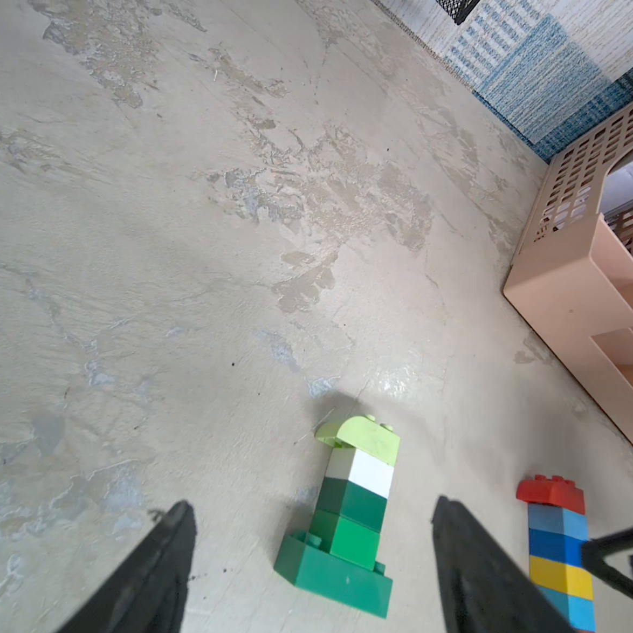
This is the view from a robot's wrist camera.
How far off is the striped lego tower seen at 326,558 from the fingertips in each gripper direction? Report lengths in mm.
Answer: Right 2 millimetres, down 113 millimetres and forward 58 millimetres.
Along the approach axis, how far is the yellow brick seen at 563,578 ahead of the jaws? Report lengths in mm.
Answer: Around 99 millimetres.
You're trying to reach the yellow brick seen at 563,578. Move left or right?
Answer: Right.
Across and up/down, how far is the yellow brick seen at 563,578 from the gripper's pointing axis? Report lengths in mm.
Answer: Right 186 millimetres and down 207 millimetres.
